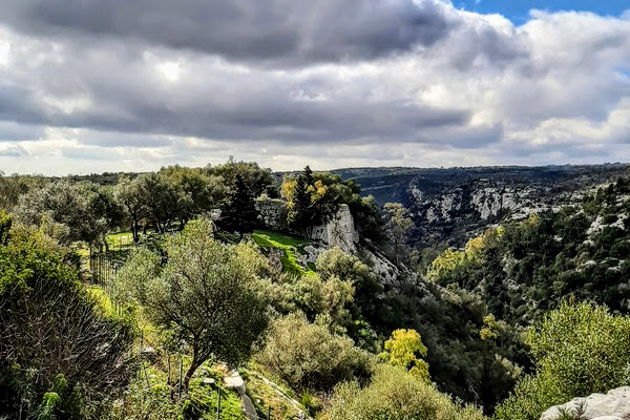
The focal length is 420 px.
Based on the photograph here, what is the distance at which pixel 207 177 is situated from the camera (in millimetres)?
75062

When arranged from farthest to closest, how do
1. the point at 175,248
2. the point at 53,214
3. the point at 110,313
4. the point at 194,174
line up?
1. the point at 194,174
2. the point at 53,214
3. the point at 110,313
4. the point at 175,248

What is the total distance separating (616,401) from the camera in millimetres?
18156

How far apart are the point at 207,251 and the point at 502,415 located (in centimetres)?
2363

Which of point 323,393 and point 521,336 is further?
point 521,336

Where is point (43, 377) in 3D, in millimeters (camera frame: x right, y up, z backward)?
(-8752, -5400, -13695)

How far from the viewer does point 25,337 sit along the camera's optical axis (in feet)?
46.8

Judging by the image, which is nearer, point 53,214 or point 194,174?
point 53,214

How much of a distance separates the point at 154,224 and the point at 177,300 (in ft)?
151

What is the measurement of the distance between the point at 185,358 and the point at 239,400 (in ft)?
12.2

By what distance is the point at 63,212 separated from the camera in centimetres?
3931

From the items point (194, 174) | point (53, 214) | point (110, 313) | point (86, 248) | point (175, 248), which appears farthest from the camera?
point (194, 174)

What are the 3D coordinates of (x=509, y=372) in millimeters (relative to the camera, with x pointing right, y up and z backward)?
(26685, -22225, -58188)

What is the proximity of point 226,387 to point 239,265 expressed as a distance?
7328 mm

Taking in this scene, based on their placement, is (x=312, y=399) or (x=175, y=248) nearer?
(x=175, y=248)

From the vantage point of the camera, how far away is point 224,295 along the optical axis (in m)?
17.2

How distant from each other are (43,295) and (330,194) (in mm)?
61167

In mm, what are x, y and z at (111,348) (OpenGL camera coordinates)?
(-8245, -5603, -17234)

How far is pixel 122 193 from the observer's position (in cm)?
5328

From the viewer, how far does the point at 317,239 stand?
238ft

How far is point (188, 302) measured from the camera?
16984 millimetres

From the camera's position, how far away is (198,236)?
58.2 ft

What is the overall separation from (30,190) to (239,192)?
2687cm
